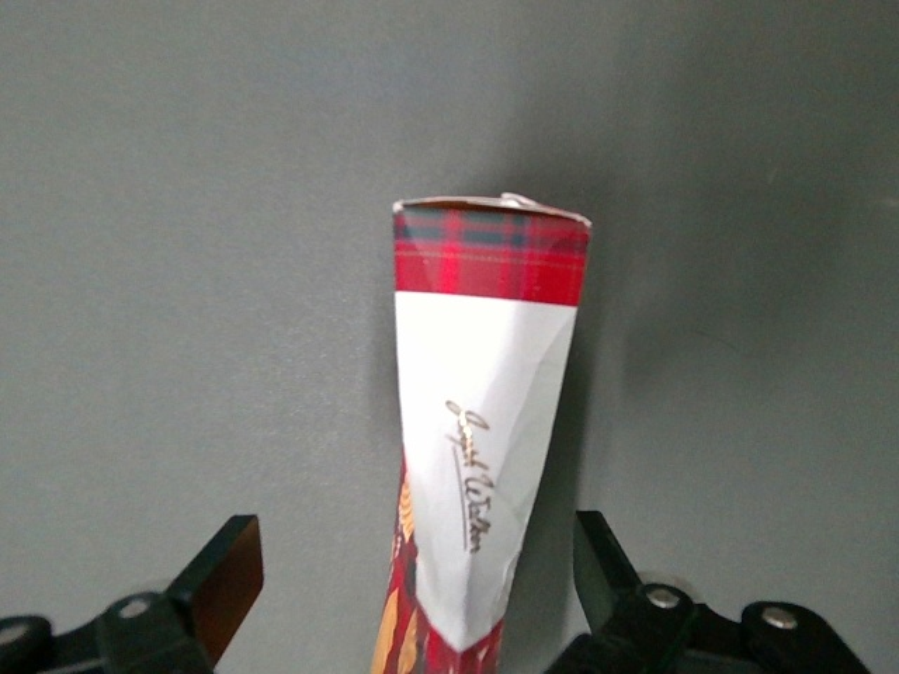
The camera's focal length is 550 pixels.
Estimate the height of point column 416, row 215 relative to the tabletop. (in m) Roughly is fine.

0.11 meters.

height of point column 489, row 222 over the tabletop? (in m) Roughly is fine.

0.11 meters.

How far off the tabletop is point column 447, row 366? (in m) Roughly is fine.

0.11 meters.

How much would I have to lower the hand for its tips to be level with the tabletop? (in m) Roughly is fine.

0.06 meters.

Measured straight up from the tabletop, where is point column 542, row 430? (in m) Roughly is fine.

0.11 meters.

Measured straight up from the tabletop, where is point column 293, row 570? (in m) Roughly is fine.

0.00 meters.

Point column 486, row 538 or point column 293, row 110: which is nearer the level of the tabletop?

Point column 293, row 110.

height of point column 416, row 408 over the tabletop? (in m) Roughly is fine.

0.11 meters.

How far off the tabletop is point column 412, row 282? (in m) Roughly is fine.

0.10 meters.

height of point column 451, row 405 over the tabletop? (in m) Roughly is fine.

0.11 meters.

